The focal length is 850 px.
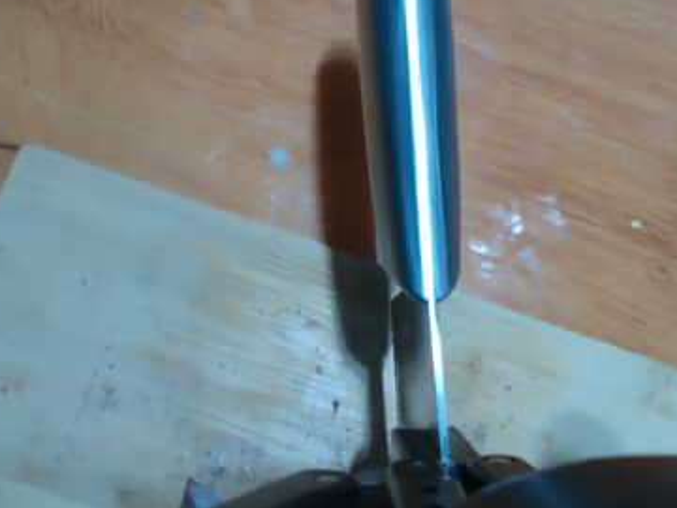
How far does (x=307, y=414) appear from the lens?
29.0cm

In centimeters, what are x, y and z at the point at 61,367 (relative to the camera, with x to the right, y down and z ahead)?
(-9.6, 3.9, 28.8)

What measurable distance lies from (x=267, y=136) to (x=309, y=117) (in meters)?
0.018

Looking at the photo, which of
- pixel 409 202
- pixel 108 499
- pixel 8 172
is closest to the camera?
pixel 409 202

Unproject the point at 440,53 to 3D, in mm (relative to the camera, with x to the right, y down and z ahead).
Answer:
(23, -44, 190)

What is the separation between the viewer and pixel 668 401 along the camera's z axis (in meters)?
0.298

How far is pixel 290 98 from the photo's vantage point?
0.329 m

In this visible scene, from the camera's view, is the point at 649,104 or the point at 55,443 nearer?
the point at 55,443

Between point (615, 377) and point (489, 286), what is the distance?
0.053 meters

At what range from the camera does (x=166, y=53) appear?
0.330 m

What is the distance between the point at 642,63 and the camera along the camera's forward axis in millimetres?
338

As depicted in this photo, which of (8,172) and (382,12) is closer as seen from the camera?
(382,12)

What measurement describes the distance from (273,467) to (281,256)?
0.237 feet

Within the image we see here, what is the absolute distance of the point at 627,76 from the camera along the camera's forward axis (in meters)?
0.337

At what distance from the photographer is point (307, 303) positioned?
0.297 metres

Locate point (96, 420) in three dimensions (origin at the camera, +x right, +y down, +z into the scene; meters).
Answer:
(-0.082, 0.057, 0.285)

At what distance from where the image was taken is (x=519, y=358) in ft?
0.979

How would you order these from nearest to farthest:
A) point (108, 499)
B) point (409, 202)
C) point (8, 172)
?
point (409, 202) → point (108, 499) → point (8, 172)

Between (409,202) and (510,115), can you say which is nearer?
(409,202)

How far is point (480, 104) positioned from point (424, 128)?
0.152 m

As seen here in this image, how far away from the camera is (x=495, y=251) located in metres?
0.321

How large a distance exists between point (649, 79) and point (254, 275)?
171mm

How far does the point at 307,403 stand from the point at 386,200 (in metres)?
0.119
